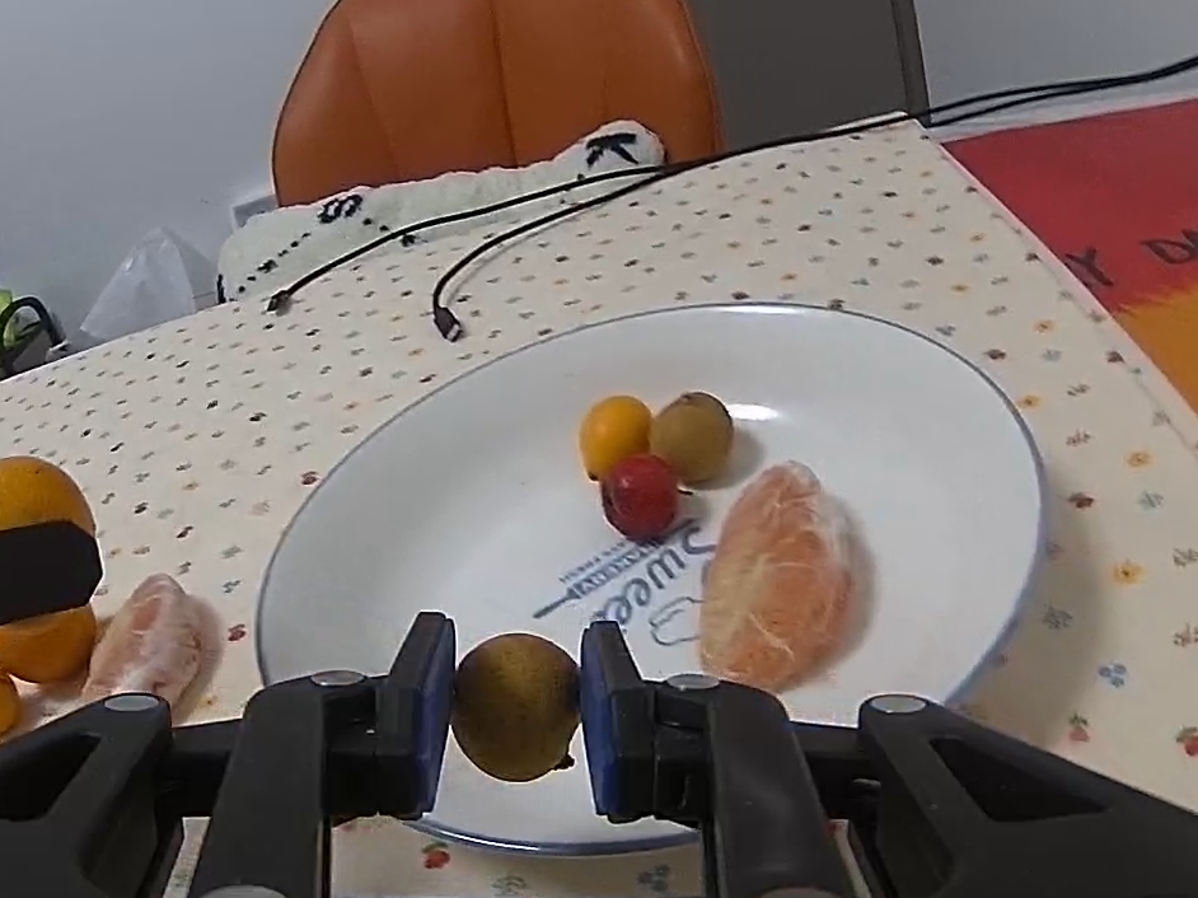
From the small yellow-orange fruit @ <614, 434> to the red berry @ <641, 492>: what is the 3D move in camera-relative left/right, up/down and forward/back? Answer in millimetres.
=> 5 mm to the right, then 16 mm down, then 27 mm back
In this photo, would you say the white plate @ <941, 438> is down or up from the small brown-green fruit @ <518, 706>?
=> up
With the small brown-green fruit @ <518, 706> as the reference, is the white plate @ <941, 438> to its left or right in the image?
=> right
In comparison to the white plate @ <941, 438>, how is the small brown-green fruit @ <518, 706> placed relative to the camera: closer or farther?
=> closer
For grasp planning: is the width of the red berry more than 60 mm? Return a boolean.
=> false
